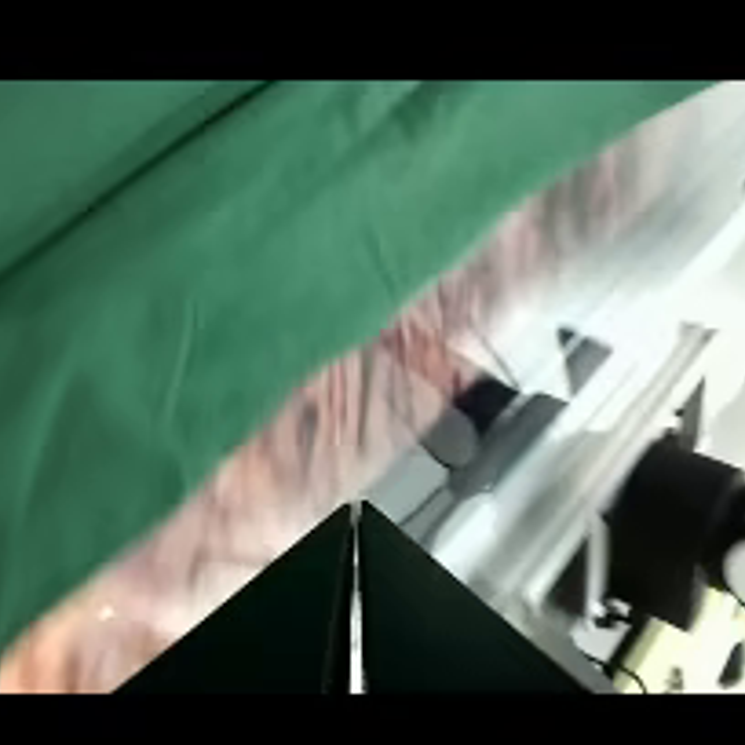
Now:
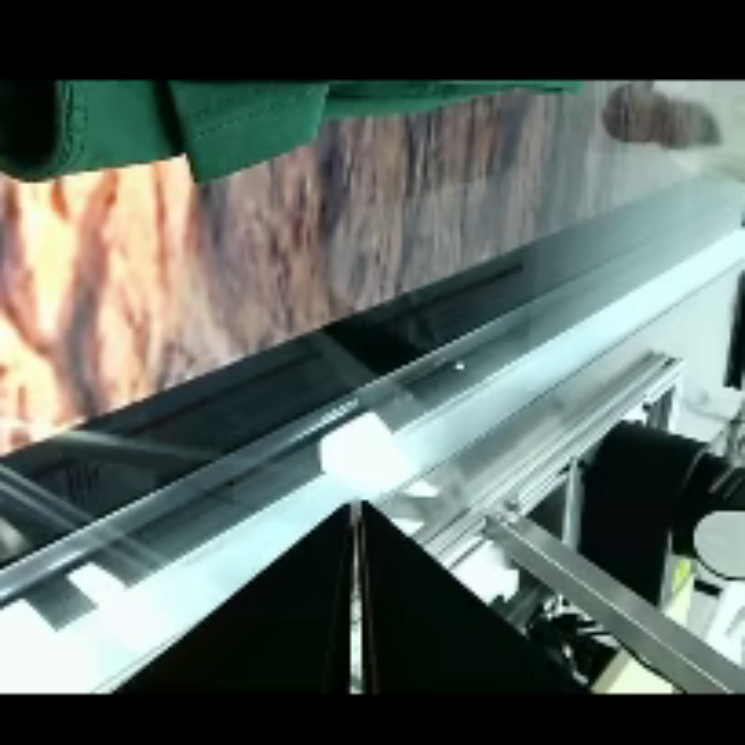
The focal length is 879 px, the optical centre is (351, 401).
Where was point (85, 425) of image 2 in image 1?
out of view
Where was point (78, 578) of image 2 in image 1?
out of view
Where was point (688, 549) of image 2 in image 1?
[720, 582]
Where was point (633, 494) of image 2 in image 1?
[658, 539]
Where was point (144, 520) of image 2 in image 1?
out of view
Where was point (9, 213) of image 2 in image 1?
out of view
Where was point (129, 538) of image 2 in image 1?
out of view
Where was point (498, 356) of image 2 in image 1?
[498, 468]
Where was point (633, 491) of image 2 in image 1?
[658, 535]
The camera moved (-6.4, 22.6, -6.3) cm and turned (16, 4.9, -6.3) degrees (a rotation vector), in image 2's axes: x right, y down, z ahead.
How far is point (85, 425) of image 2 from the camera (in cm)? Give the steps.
Same point in image 1: out of view, so can't triangulate
Depth by eye ≈ 33.6 cm
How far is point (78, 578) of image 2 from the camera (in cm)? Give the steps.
Same point in image 1: out of view, so can't triangulate
Depth by eye ≈ 34.6 cm
